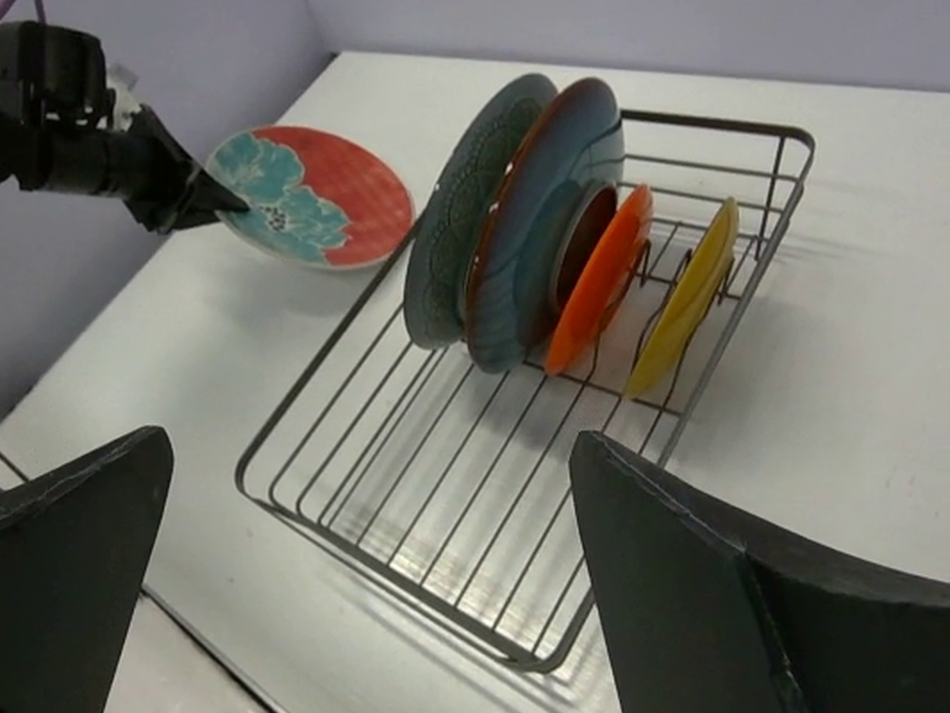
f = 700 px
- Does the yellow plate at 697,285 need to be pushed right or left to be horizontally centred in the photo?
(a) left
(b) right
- a
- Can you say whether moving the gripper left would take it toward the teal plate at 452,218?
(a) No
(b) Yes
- a
